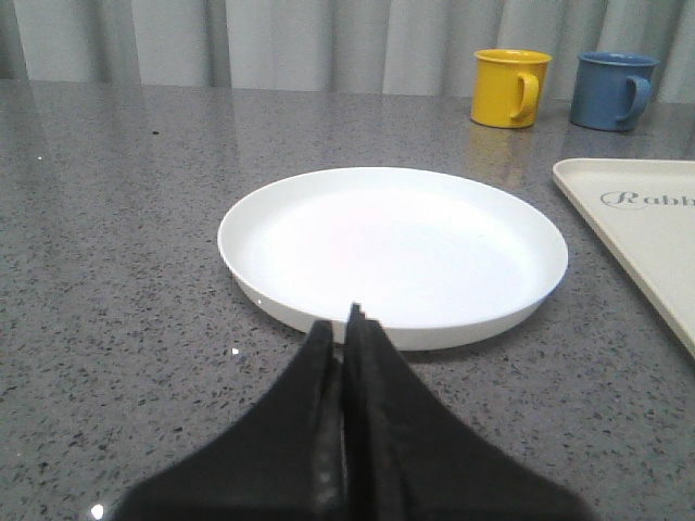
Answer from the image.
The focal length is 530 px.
The round white plate at pixel (x=391, y=243) appears at a camera distance of 316 millimetres.
Along the viewing axis, the spot at pixel (x=481, y=211) lies beyond the spot at pixel (x=396, y=441) by 270 millimetres.
The round white plate at pixel (x=391, y=243) and the spot at pixel (x=514, y=335) sit about 99 millimetres from each other.
The spot at pixel (x=313, y=277) sits 279 millimetres from the camera.
The spot at pixel (x=354, y=236) appears at a camera distance of 323 millimetres.
The camera is separated from the spot at pixel (x=514, y=335) by 239 millimetres.
